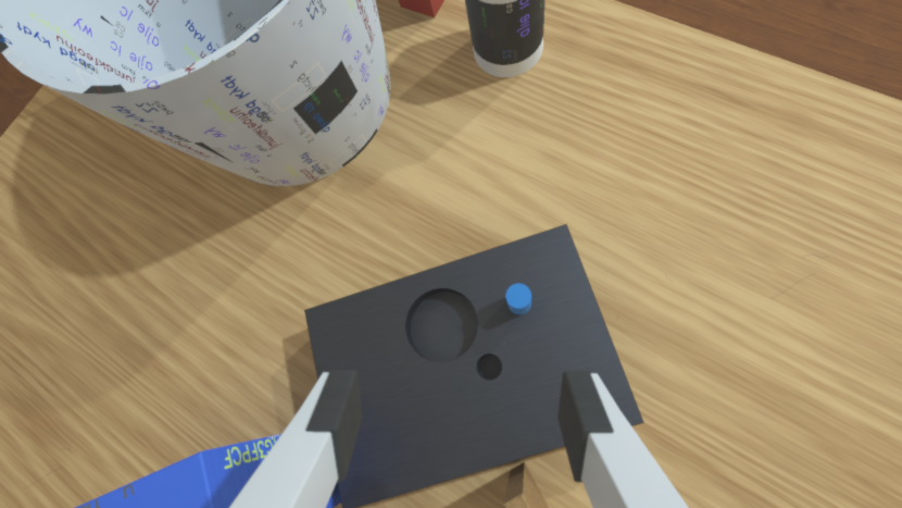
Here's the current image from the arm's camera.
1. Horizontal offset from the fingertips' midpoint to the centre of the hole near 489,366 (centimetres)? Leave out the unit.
1.2
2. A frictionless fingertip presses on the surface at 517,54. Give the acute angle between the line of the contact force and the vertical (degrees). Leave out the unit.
90
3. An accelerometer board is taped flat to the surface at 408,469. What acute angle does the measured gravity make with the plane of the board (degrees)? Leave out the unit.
90
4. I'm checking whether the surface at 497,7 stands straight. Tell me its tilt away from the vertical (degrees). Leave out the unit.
0
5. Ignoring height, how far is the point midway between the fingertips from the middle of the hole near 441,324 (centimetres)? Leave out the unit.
4.9
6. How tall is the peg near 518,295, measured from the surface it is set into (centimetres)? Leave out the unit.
2.5
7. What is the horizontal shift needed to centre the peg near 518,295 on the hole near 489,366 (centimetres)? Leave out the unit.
4.2
